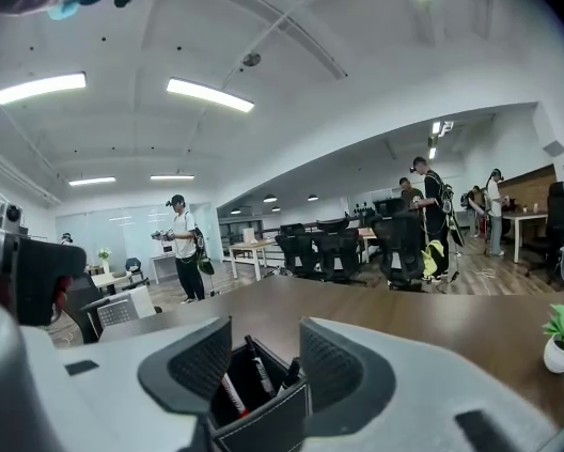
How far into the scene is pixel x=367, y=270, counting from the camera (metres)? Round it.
2.78 metres

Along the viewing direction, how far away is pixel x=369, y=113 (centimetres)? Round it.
211 centimetres

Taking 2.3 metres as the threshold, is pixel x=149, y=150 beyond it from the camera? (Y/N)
Y

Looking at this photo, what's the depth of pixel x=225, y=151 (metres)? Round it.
4.74 metres

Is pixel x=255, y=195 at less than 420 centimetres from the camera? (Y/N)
N

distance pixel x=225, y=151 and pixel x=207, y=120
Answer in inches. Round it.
63 inches

